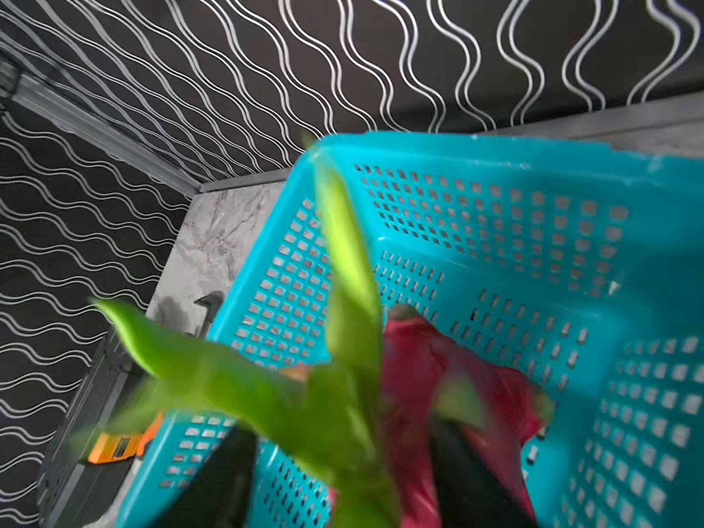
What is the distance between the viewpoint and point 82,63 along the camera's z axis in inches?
15.80

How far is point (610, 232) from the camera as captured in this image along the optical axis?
15.1 cm

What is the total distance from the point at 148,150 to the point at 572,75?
2.262 ft

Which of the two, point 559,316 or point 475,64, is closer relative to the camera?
point 559,316

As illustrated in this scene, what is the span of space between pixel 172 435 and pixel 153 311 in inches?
15.52

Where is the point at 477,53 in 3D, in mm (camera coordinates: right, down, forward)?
(102, -160, 240)

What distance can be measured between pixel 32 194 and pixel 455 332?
0.692m

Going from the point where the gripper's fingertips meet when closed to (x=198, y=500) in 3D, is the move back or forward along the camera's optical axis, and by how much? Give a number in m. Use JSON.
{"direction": "back", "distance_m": 0.034}

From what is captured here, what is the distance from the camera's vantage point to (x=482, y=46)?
237 millimetres

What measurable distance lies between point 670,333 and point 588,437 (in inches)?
2.93

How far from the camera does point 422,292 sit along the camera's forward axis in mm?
266

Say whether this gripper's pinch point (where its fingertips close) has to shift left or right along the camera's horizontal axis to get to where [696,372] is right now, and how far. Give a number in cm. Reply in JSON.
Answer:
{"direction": "right", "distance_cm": 14.4}

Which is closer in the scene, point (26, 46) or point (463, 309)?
point (463, 309)

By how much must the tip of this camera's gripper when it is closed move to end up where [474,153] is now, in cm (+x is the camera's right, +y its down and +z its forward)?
(6.9, -10.6, 6.7)

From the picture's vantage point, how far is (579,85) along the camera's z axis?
9.48 inches

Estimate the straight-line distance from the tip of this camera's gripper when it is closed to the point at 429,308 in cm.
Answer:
17.4

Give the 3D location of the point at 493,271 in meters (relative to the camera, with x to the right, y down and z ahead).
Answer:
(0.112, 0.005, 0.236)

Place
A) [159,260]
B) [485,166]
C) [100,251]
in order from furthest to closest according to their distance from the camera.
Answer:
[159,260], [100,251], [485,166]

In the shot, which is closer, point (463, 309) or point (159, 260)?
point (463, 309)

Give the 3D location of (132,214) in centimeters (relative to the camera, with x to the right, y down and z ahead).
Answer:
(-45.8, -9.6, 60.4)

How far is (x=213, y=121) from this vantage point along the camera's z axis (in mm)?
439

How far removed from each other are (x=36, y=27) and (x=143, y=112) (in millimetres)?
136

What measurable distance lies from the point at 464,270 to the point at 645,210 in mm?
128

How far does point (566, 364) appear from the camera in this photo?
20.0cm

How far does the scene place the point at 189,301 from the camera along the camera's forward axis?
1.593 feet

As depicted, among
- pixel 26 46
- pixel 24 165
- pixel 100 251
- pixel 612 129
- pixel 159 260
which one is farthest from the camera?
pixel 159 260

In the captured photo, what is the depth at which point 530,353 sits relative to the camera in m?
0.212
